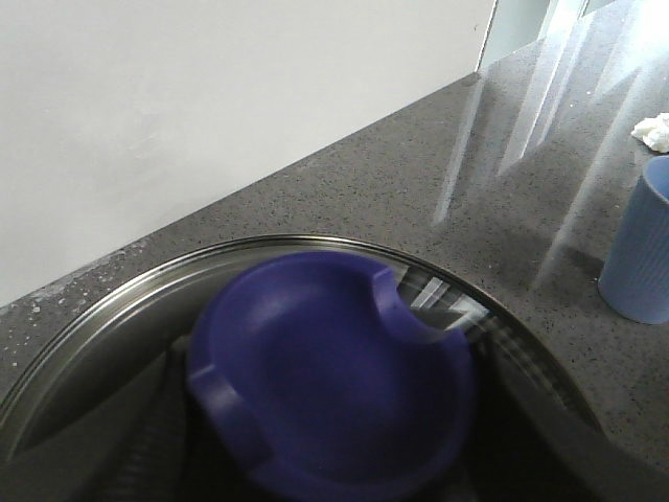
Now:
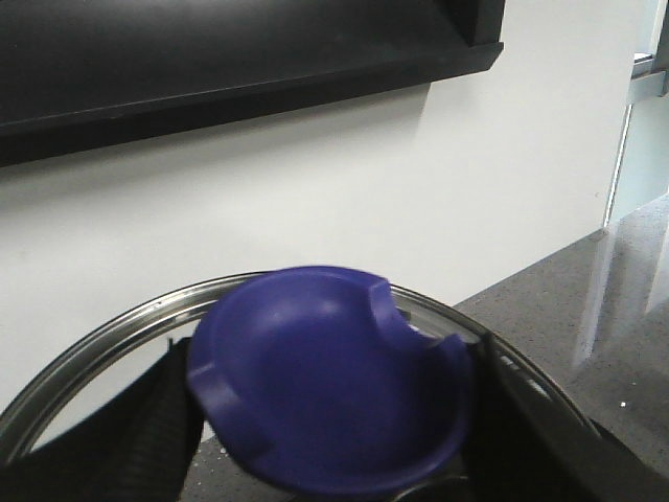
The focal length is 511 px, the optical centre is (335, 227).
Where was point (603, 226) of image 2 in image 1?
[476, 69]
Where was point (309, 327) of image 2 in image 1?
moved
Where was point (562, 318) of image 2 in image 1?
[428, 171]
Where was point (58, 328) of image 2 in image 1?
out of view
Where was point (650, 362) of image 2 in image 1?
[519, 218]
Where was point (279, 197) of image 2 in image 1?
out of view
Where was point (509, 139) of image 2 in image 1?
out of view
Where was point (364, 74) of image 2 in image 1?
out of view
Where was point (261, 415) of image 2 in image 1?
on the gripper
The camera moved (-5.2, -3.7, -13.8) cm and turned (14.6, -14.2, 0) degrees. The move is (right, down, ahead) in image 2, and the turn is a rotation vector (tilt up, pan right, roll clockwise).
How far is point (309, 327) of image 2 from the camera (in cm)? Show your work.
In image 1: it moved, so can't triangulate
Estimated depth ≈ 11.3 cm
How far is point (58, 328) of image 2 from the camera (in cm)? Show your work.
In image 1: out of view, so can't triangulate
Estimated depth ≈ 36.9 cm
